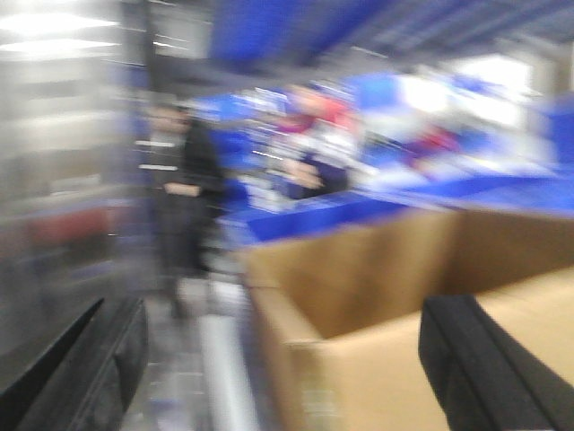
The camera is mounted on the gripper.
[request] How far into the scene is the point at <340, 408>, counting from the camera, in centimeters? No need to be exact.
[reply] 26
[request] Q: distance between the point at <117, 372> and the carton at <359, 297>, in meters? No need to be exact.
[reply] 0.57
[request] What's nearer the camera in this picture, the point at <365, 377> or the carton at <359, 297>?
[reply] point at <365, 377>
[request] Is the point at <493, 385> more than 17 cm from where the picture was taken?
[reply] no
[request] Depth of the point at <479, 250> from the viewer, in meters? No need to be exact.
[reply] 0.61
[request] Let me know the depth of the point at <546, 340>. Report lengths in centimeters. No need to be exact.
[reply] 31
